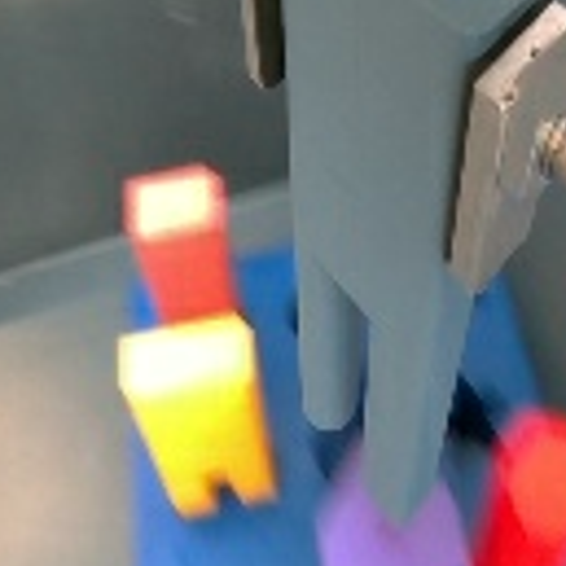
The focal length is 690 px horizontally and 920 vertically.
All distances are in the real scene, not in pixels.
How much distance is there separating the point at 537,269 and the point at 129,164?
0.938 feet

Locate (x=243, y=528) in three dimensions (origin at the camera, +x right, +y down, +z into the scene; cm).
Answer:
(-2.0, 9.8, 36.7)

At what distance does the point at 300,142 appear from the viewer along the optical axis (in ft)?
0.53

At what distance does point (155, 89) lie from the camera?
0.47 m

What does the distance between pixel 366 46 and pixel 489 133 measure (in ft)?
0.10

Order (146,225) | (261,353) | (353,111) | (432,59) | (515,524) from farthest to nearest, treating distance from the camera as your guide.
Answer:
(261,353)
(146,225)
(515,524)
(353,111)
(432,59)

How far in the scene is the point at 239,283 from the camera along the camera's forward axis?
43.6cm

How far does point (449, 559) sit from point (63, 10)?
0.33 m

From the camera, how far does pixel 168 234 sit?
1.082 ft

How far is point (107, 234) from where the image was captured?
1.714ft

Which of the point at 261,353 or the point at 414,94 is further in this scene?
the point at 261,353

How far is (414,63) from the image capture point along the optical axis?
4.53 inches

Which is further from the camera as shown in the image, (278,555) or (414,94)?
(278,555)

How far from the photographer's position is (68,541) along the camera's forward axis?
0.43 m

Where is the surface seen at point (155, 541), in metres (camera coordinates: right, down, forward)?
(-0.066, 0.102, 0.369)

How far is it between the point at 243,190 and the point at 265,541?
0.740 feet

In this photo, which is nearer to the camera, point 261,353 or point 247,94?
point 261,353

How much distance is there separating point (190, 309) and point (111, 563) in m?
0.14

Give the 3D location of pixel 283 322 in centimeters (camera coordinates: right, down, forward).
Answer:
(0.1, 1.8, 41.9)

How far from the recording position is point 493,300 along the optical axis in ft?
1.35

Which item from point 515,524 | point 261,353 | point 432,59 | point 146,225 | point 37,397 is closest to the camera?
point 432,59

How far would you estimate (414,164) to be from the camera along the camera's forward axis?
0.13 metres

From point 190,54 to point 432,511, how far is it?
29.4cm
